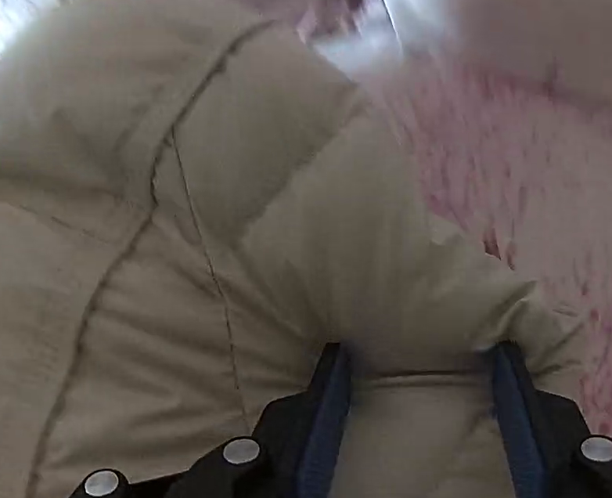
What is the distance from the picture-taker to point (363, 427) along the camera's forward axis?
0.391 ft

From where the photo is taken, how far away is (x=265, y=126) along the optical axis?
131 millimetres

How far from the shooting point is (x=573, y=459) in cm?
6.9

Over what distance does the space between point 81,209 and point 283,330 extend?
0.266 ft

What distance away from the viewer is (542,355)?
0.114 meters

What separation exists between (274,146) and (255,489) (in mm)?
87

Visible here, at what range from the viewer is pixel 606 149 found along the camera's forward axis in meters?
0.191

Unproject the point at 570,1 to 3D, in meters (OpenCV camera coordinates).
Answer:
(0.109, -0.111, 0.167)

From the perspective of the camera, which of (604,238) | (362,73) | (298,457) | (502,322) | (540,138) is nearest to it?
(298,457)

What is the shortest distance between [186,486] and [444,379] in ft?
0.245

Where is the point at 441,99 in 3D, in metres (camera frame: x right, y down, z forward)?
(0.071, -0.081, 0.243)

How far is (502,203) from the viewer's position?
0.196 meters

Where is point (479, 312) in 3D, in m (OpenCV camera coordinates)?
(0.042, 0.016, 0.112)

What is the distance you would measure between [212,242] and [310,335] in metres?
0.038

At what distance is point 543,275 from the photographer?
0.580ft

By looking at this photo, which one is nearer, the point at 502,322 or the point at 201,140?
the point at 502,322

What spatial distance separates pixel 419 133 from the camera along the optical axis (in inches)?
9.01

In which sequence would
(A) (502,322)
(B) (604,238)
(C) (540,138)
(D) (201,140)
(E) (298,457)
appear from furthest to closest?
(C) (540,138) > (B) (604,238) > (D) (201,140) > (A) (502,322) > (E) (298,457)

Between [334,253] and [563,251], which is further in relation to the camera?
[563,251]

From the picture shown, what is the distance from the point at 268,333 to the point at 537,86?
190 millimetres

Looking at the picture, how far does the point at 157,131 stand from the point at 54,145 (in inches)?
1.70

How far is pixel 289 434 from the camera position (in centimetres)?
9.1
